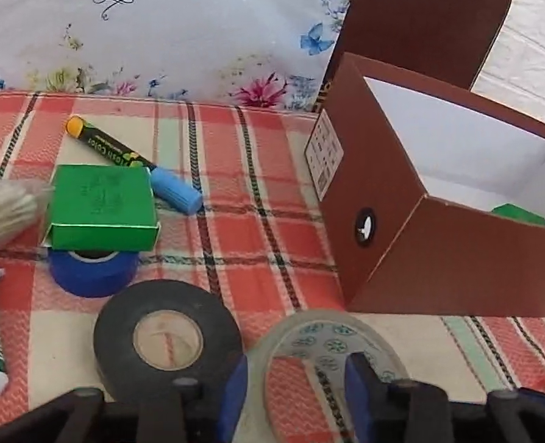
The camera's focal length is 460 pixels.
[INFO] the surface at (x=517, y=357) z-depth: 0.298 m
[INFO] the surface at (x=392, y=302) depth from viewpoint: 0.288 m
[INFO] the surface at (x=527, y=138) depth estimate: 0.422 m
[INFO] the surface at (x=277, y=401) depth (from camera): 0.221 m
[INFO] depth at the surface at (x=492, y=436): 0.076 m
